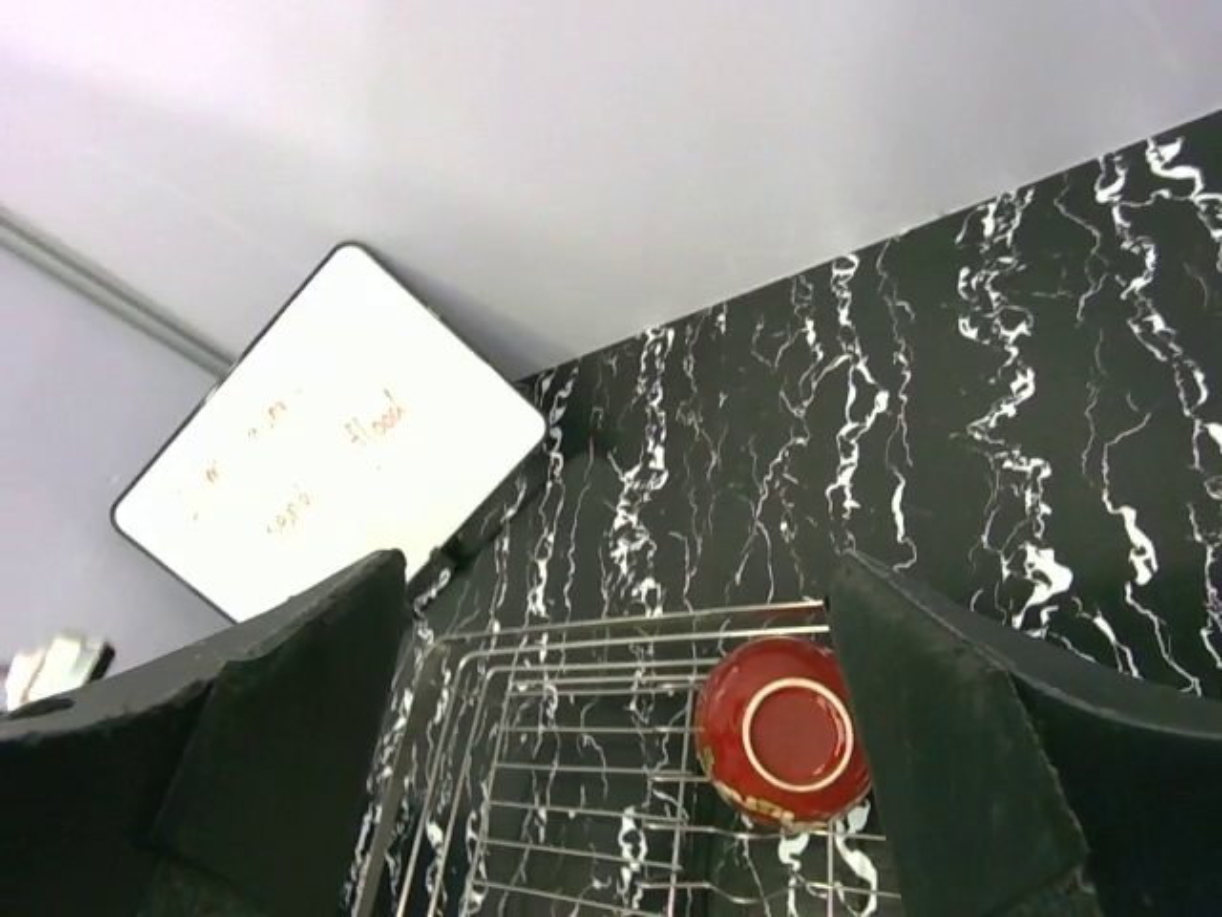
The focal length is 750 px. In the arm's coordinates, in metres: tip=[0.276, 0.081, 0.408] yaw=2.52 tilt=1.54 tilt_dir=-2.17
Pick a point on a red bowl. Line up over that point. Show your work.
Red bowl: at (778, 746)
Spot straight below the gripper: (1038, 864)
Offset right in the image ≈ -0.093 m
Offset up in the image ≈ 0.053 m
Image right, in the arm's axes = (cos(yaw), sin(yaw)) = (cos(2.52), sin(2.52)) = (-0.813, 0.582)
Image up, in the arm's axes = (-sin(yaw), cos(yaw)) = (-0.582, -0.813)
Move = offset right × image right + offset up × image up = -0.093 × (-0.813, 0.582) + 0.053 × (-0.582, -0.813) = (0.045, -0.097) m
Target = tip + move = (0.276, 0.081) + (0.045, -0.097) = (0.321, -0.016) m
Length of the move = √(0.045² + (-0.097)²) = 0.107 m
Lined up before the move (within 0.02 m)? 0.107 ≥ 0.02, so no
